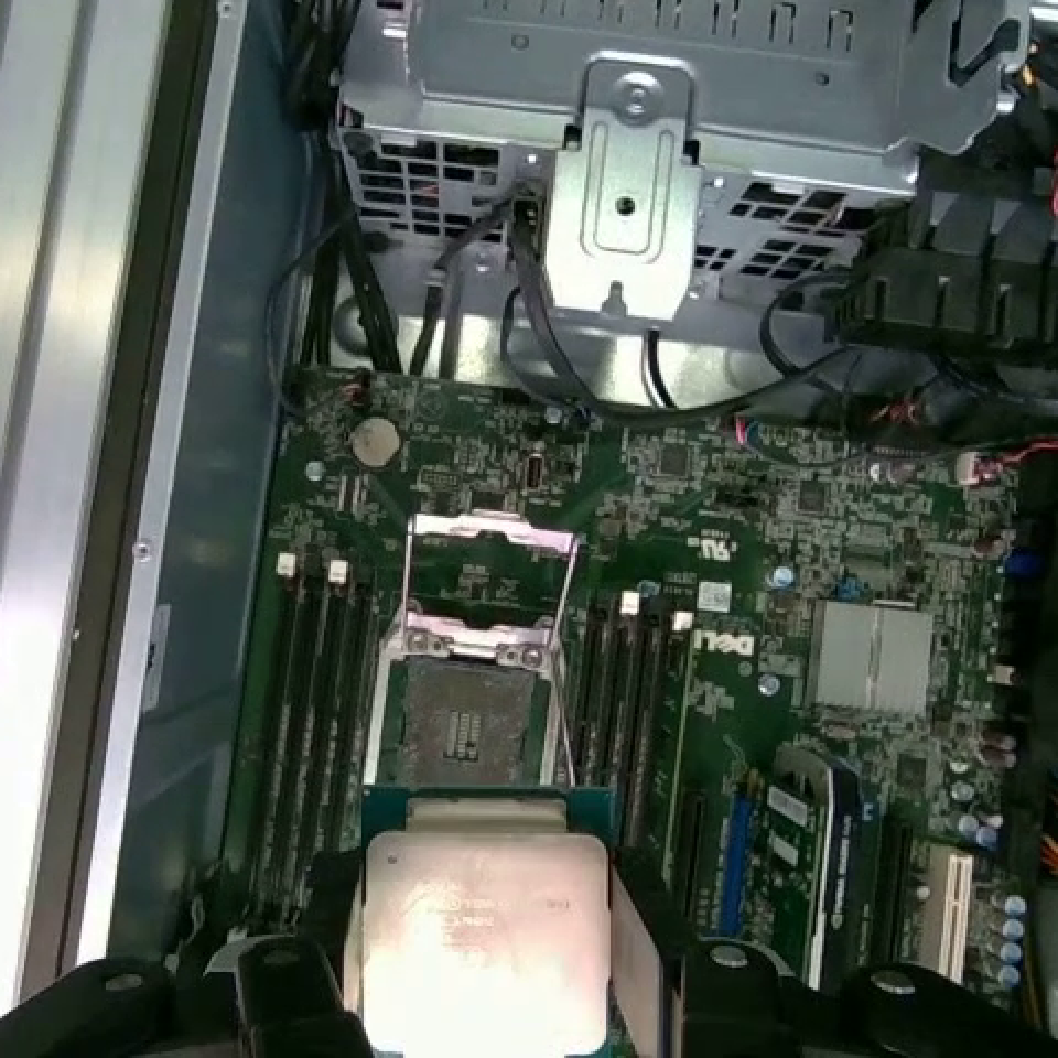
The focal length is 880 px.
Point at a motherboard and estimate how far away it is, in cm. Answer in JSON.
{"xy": [713, 622], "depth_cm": 35.6}
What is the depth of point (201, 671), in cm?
29.6
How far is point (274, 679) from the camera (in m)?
0.354
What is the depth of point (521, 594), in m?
0.357
